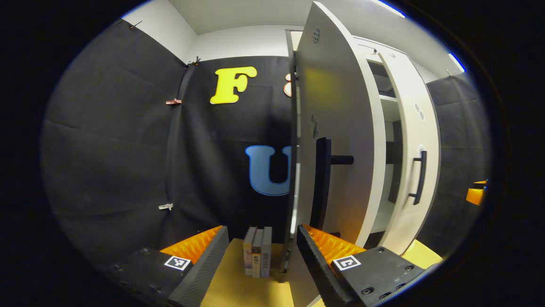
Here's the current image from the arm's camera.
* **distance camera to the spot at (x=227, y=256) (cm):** 58.4
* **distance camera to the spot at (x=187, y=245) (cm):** 8.4
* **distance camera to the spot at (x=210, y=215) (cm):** 83.8
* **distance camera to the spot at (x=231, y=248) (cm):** 68.9
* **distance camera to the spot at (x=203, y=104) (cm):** 86.0
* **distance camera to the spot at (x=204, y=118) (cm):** 85.9
